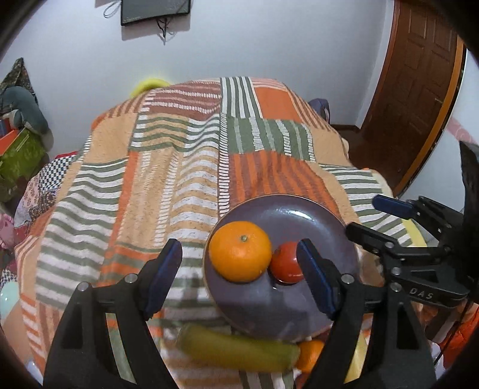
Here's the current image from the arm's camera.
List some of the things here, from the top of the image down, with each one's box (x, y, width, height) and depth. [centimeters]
1. patchwork bedspread: [15, 77, 396, 312]; 29.1 cm
2. dark gray plate: [204, 194, 155, 147]; 17.4 cm
3. orange fruit: [208, 221, 64, 61]; 17.1 cm
4. red tomato: [269, 241, 35, 43]; 17.3 cm

